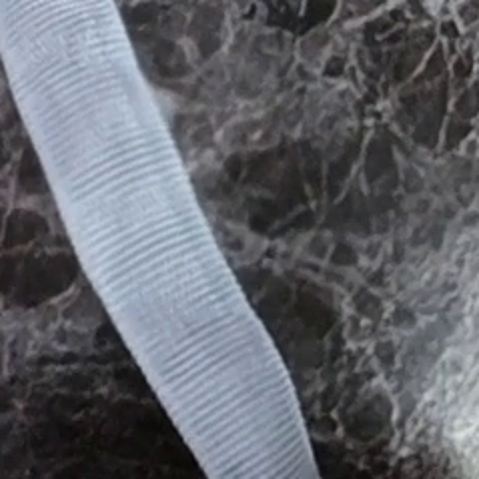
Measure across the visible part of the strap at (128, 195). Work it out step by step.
Actual size ≈ 1.9 cm
Endpoints: (65, 222), (185, 171)
Size in pixels = √((185 - 65)² + (222 - 171)²) = 130 px
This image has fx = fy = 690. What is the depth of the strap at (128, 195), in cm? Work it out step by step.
Depth = focal length · actual size / size in pixels = 690 · 1.9 / 130 = 10.1 cm
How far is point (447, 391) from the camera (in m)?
0.102
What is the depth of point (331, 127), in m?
0.100
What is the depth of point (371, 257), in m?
0.100
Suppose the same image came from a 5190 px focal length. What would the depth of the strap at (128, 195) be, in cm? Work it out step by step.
Depth = focal length · actual size / size in pixels = 5190 · 1.9 / 130 = 75.9 cm
